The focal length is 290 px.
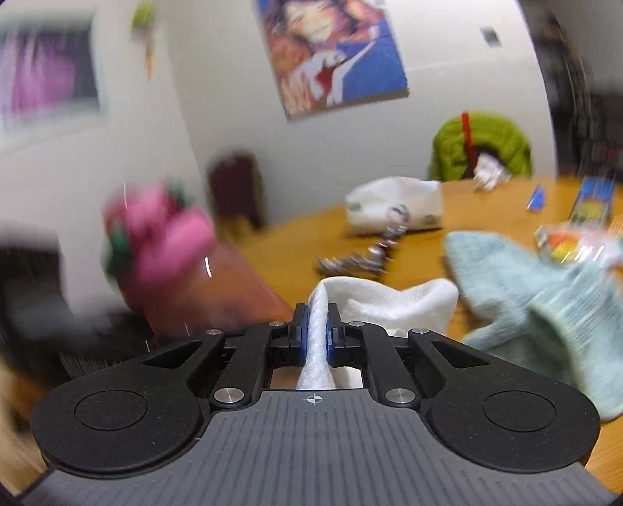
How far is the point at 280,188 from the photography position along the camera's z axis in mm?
1812

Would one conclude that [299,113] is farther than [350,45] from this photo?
Yes

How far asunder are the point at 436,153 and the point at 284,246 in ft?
3.777

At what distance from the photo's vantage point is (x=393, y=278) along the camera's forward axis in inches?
13.51

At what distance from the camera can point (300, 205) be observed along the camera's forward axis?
5.968 ft

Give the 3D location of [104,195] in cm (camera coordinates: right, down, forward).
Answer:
(-111.7, -31.0, 120.1)

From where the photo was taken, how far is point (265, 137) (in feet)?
5.554

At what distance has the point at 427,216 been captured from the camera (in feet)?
1.421

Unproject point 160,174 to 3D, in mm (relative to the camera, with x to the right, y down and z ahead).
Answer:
(-989, -502, 1584)

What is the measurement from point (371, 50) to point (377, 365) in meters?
1.690

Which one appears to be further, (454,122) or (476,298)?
(454,122)

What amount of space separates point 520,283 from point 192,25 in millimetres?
2342

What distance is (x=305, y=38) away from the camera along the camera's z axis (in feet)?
4.411

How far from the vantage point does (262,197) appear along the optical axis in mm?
1734

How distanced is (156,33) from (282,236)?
2.163 metres

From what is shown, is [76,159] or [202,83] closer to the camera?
[76,159]

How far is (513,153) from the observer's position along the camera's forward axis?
44.33 inches
